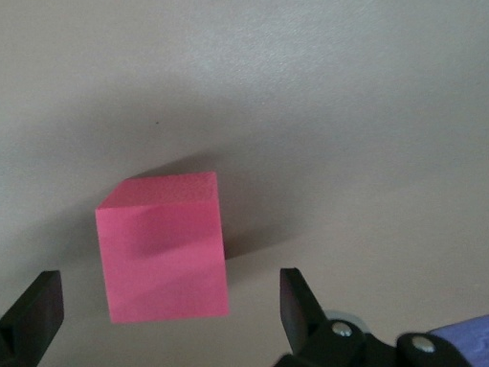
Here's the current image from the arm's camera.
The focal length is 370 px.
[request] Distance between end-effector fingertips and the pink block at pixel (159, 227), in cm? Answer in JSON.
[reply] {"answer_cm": 2.3}
